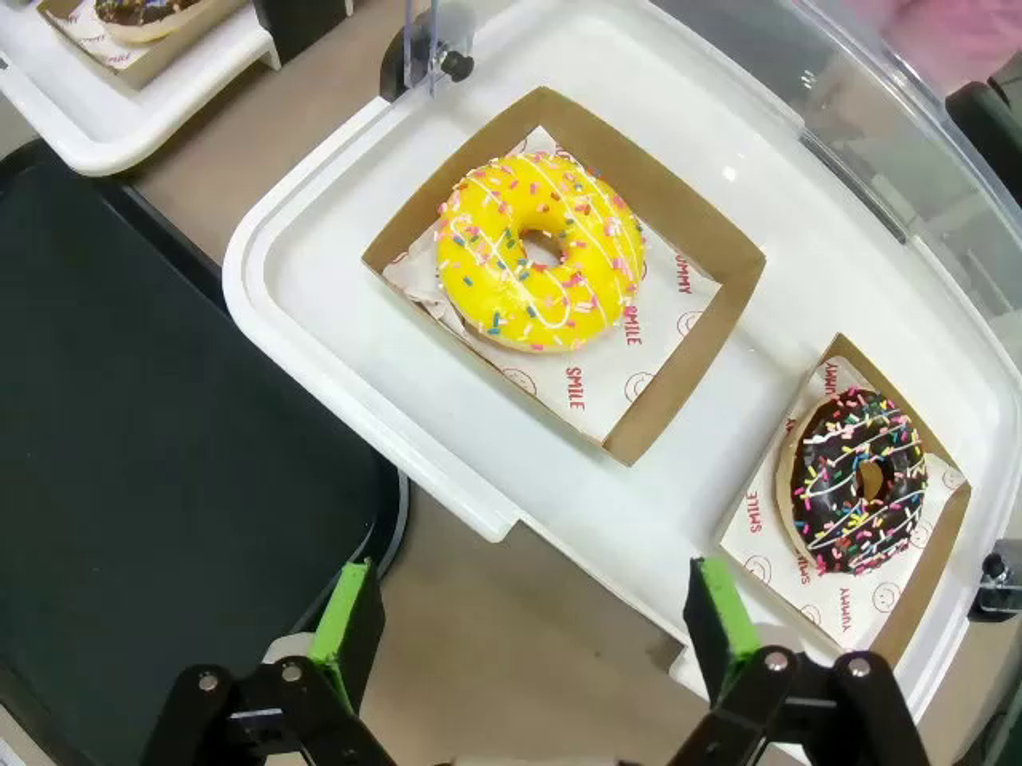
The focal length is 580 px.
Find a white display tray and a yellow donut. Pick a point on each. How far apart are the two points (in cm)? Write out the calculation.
White display tray: at (395, 379), depth ≈ 25.1 cm
Yellow donut: at (530, 307), depth ≈ 23.2 cm
Gap across the image ≈ 6.6 cm
Depth gap = 25.1 − 23.2 = 1.9 cm
Distance = √(gap across the image² + depth gap²) = √(6.6² + 1.9²) = 6.9 cm
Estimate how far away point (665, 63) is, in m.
0.307
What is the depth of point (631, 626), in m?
0.254
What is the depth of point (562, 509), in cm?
25.3
